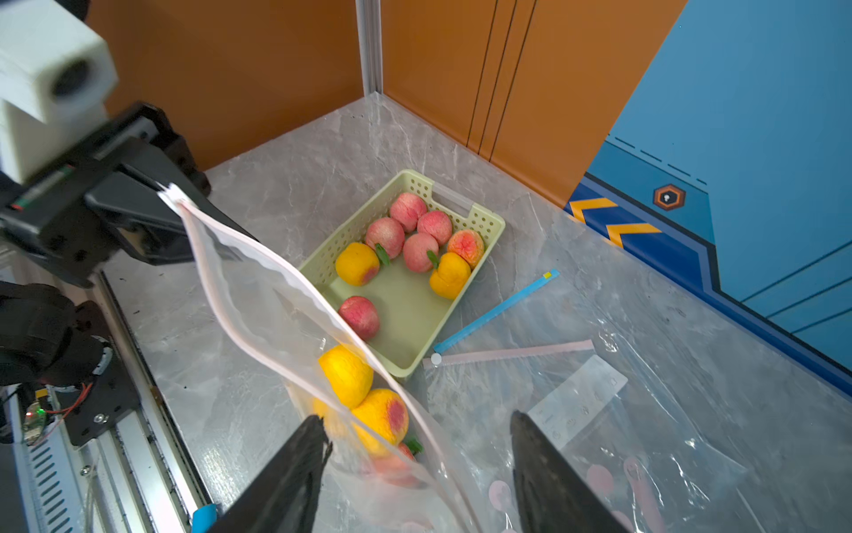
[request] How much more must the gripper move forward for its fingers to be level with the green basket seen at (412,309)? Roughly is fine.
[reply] About 34cm.
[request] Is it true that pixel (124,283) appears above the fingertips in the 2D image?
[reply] Yes.
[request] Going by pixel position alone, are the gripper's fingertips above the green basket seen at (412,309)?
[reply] No.
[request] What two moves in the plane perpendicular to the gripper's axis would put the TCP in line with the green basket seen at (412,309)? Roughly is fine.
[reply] To center the green basket seen at (412,309) on the tool axis, the gripper moves 1cm to the left and 19cm down.
